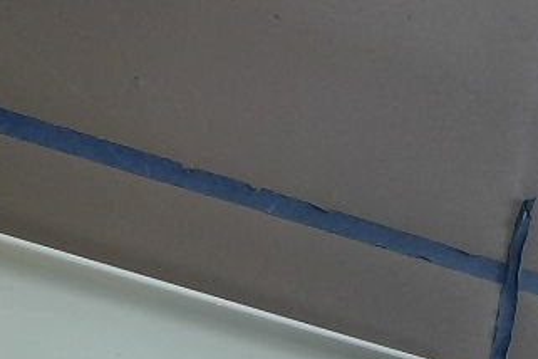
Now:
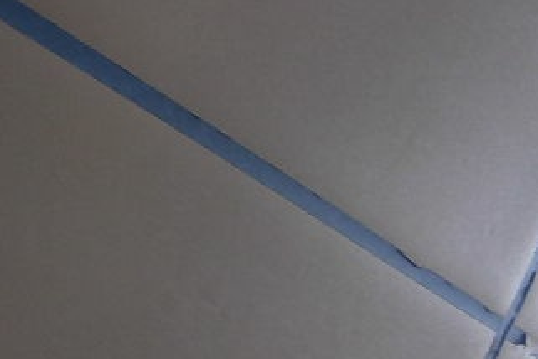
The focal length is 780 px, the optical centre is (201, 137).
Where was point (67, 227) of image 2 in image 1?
out of view
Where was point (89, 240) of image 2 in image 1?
out of view
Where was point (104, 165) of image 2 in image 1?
out of view
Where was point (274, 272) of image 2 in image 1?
out of view
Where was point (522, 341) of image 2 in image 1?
out of view
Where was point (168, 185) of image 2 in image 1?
out of view
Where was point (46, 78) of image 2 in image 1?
out of view
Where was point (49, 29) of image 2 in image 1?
out of view
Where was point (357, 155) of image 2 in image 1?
out of view
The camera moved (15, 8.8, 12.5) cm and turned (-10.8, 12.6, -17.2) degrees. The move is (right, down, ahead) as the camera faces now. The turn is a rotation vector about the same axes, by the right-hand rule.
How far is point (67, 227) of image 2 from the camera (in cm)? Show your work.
Same point in image 1: out of view, so can't triangulate
Estimated depth: about 31.9 cm
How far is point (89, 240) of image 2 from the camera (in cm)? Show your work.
Same point in image 1: out of view, so can't triangulate
Estimated depth: about 32.4 cm
